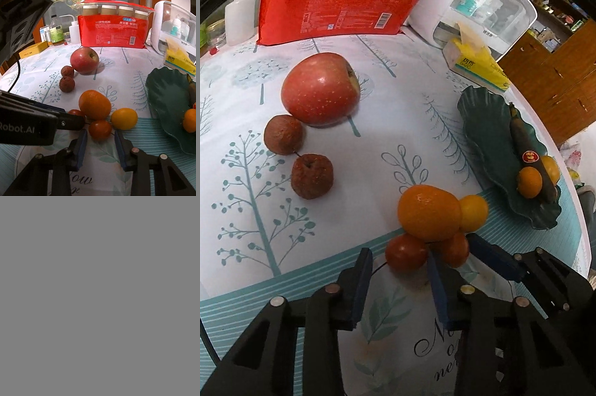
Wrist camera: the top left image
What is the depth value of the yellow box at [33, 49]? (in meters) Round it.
0.40 meters.
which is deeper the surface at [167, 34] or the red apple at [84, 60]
The surface at [167, 34].
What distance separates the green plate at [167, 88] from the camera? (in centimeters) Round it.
18 centimeters.
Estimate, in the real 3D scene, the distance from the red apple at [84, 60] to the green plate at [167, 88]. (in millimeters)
194 millimeters.
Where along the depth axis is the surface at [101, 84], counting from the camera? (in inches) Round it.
8 inches.
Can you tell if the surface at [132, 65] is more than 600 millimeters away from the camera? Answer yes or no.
No.
